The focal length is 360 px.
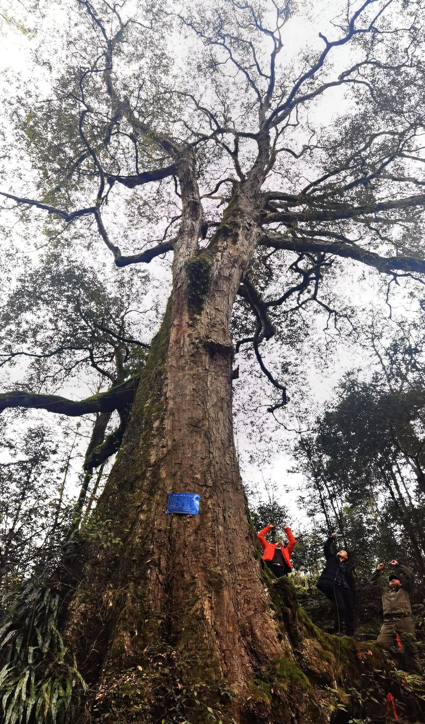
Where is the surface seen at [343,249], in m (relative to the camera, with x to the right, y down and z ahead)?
(3.02, -2.62, 8.30)

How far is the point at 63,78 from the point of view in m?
8.30

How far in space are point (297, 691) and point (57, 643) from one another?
5.36 feet

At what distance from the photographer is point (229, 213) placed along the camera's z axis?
718 cm

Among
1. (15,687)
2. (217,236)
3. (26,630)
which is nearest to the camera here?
(15,687)

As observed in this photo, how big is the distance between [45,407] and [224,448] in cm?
481

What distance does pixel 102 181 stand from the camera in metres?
8.02

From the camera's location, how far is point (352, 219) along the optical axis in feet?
27.8

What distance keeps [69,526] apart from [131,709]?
1.36 metres

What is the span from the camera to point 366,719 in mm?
2402

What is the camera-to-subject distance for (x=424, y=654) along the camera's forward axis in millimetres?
4008

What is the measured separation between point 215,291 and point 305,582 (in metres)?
11.8

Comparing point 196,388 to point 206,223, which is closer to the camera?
point 196,388

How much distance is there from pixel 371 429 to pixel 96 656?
9031 millimetres

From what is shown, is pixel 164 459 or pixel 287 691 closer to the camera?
pixel 287 691

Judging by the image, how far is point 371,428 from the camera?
9.84 meters

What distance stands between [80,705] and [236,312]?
10.2m

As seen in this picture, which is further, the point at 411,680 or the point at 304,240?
the point at 304,240

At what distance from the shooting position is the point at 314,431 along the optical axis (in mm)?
11422

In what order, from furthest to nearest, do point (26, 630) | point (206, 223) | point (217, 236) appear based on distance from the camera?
point (206, 223)
point (217, 236)
point (26, 630)

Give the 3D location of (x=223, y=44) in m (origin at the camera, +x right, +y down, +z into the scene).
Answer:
(0.33, -9.82, 11.09)

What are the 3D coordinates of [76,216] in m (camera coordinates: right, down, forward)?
(-3.27, -3.51, 8.63)

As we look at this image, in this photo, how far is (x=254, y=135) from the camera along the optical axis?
405 inches
